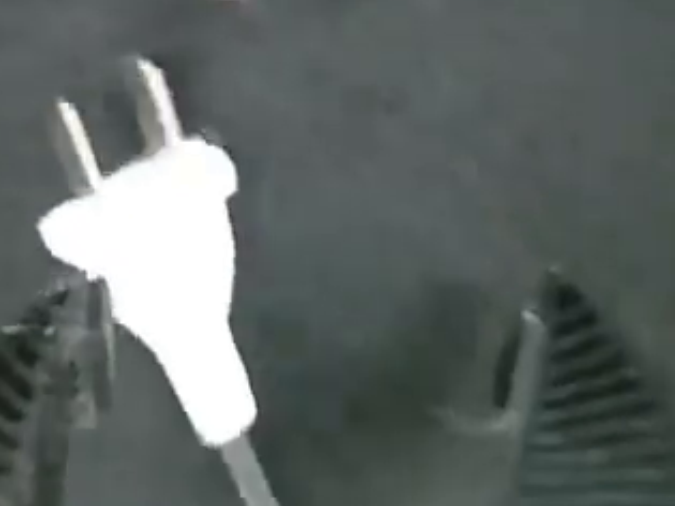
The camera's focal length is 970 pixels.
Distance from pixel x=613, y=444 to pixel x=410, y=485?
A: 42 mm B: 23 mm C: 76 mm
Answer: C
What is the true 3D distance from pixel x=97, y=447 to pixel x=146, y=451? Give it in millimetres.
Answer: 8 mm
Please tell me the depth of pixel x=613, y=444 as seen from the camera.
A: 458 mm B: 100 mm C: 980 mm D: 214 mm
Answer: B
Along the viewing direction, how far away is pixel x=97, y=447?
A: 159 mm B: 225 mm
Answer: A
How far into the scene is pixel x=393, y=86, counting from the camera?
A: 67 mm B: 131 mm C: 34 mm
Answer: B
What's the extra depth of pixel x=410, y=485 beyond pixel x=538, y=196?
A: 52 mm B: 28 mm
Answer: B
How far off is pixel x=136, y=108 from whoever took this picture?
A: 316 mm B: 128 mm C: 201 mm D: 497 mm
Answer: B
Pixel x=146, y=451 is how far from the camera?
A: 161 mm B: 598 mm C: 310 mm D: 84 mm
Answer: A
